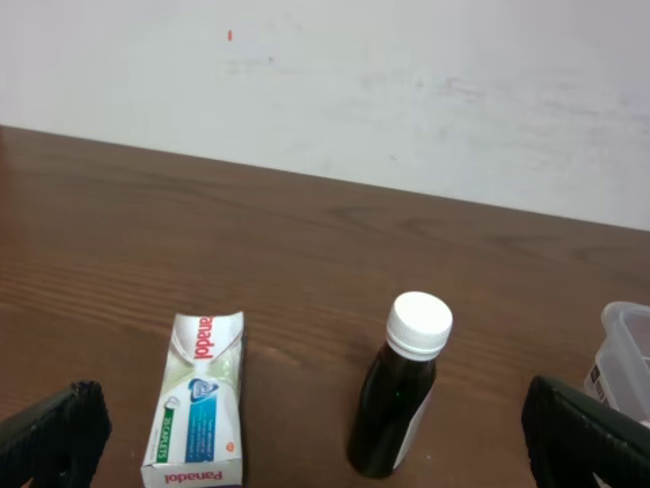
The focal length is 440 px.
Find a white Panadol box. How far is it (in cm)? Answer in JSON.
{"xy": [191, 460], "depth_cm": 22.4}
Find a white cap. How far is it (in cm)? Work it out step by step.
Location: (420, 316)
Edges: (408, 358), (429, 294)
Apparent size = √((429 - 408)² + (358 - 294)²) = 67 px
True size ≈ 3.5 cm
Depth = focal length × true size / apparent size = 440 × 3.5 / 67 = 23.0 cm
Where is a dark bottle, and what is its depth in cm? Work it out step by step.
Location: (400, 380)
Edges: (367, 375), (428, 395)
Apparent size = √((428 - 367)² + (395 - 375)²) = 64 px
True size ≈ 3.2 cm
Depth = focal length × true size / apparent size = 440 × 3.2 / 64 = 22.0 cm
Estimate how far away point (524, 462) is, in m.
0.279
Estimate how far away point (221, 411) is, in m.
0.248
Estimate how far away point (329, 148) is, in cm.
61.7
